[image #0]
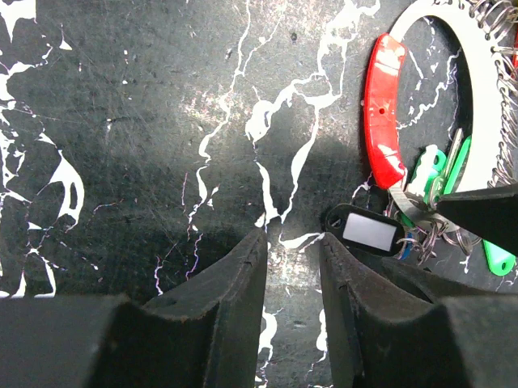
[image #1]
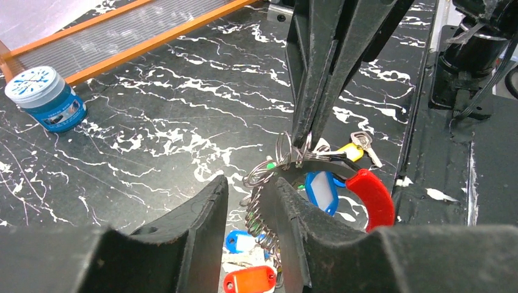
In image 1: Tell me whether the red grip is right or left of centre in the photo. Right
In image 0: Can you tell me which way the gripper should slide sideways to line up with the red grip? Right
